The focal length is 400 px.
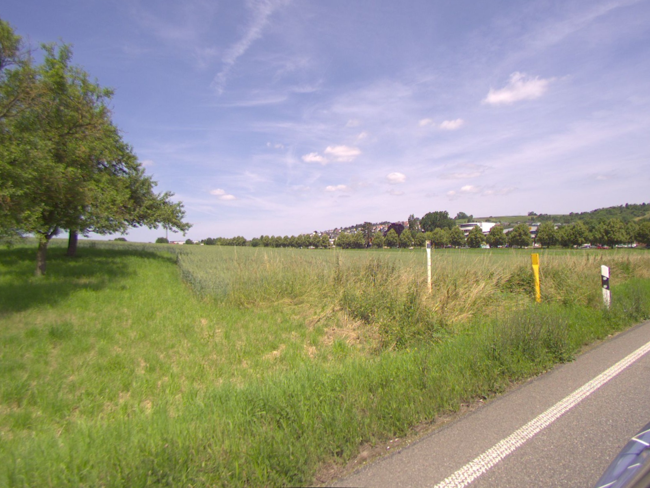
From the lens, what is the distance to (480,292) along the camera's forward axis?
7.40 metres

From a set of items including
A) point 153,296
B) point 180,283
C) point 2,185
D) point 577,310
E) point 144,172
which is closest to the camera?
point 577,310

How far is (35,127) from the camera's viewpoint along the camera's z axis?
9.21 m

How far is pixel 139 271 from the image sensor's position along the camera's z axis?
1602cm

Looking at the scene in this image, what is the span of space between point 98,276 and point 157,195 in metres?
9.07

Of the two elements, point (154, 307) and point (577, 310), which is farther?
point (154, 307)

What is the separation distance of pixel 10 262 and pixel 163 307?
1202 centimetres

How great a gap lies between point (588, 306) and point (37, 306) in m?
11.4

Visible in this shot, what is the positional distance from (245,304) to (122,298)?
10.6 ft

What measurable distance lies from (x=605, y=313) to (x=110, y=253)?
23.7m

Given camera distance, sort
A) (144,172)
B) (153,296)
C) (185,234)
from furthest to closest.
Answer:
(144,172) > (185,234) > (153,296)

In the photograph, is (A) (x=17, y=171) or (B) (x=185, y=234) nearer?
(A) (x=17, y=171)

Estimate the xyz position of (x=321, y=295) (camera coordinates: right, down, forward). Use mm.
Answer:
(-88, 1117, 9162)

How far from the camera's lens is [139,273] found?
1501cm

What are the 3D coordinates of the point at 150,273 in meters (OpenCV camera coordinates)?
(-6.74, 1.09, 15.49)

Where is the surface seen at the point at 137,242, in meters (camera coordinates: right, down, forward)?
(-13.72, -0.10, 29.26)

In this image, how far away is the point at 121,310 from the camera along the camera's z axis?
857 centimetres

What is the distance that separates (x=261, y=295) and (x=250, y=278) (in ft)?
1.67

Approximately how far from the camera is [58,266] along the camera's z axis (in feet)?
51.6

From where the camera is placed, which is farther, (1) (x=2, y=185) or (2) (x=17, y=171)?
(1) (x=2, y=185)

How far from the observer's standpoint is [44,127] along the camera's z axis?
9.60 meters

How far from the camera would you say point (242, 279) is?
31.7ft

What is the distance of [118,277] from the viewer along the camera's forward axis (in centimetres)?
1371
